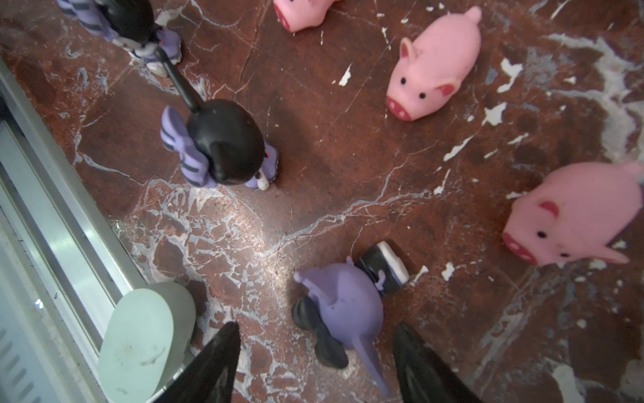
If a spotlight sweeping sideways lit the dark figurine at (224, 151) first and then the lilac figurine at (340, 309), which way was it moving, left or right? right
Which direction, left or right in the image, do you nudge the lilac figurine at (340, 309) to move it nearer the dark figurine at (224, 151)? left
